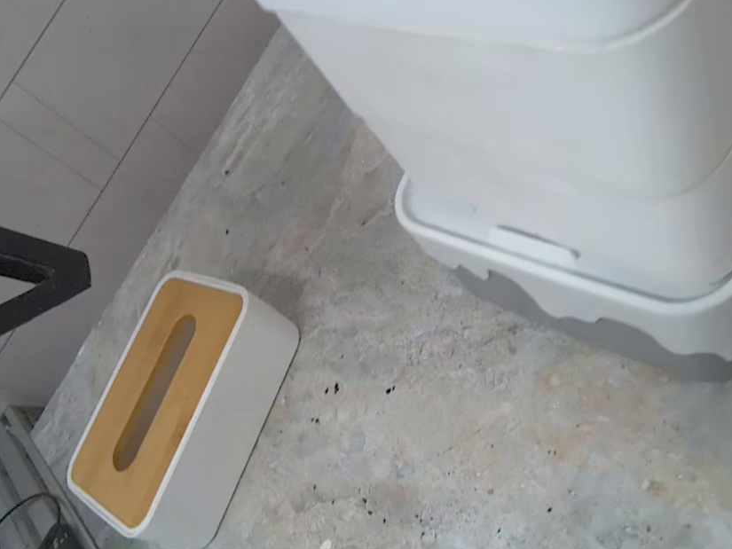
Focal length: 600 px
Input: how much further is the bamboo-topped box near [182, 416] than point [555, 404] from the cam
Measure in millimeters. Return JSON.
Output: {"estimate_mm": 95}
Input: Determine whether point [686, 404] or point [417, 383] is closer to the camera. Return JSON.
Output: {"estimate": "point [686, 404]"}
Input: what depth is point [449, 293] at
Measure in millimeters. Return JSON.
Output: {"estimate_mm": 413}
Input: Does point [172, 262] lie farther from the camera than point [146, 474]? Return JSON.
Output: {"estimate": true}
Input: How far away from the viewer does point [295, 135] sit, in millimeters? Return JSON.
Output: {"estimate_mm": 620}
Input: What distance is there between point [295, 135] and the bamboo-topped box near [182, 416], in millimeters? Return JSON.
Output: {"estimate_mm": 302}
